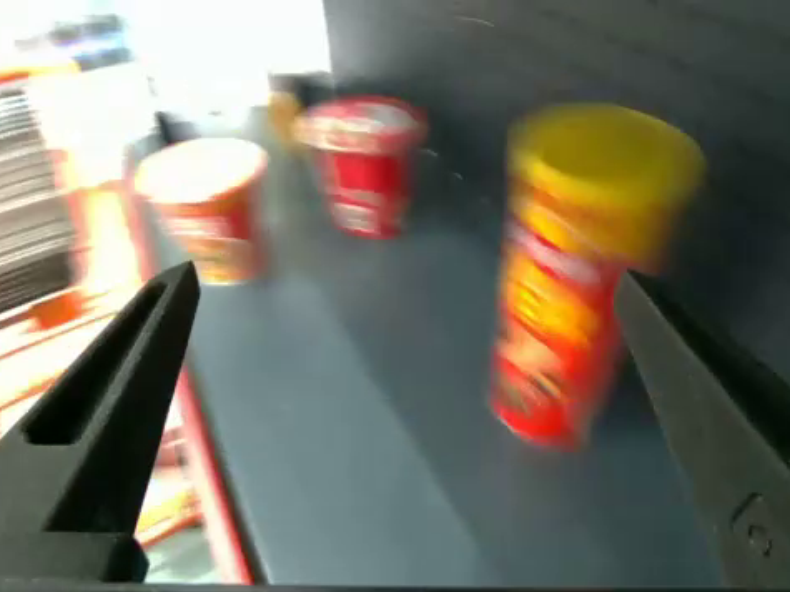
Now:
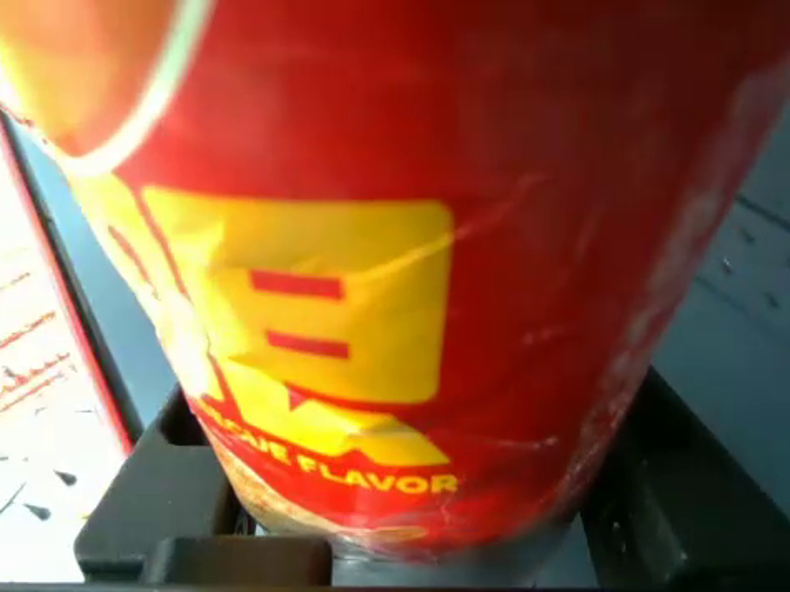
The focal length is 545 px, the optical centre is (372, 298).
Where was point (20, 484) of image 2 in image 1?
hidden
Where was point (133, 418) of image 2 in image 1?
[211, 425]
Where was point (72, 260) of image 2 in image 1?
hidden
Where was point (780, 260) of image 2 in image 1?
hidden
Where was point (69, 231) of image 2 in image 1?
hidden
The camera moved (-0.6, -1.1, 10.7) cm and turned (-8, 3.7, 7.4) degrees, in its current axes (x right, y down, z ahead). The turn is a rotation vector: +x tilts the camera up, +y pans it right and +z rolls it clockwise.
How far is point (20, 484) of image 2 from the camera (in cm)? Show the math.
Same point in image 1: hidden, so can't triangulate
Estimated depth ≈ 125.8 cm
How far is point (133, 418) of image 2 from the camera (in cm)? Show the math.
Same point in image 1: (211, 425)
Lens distortion: small
Corrected for the turn = (211, 425) rotated by (8, -3.7, -7.4) degrees = (189, 370)
Shift in x = 189 − 133 = 56 px
Pixels from centre = 189 − 372 = -183 px
Depth = (focal length × move right − pixels from centre × move ahead) ÷ shift = (545 × (-0.6) − (-183) × 10.7) ÷ 56 = (-327 − (-1958.1)) ÷ 56 = 1631.1 ÷ 56 = 29.1 cm
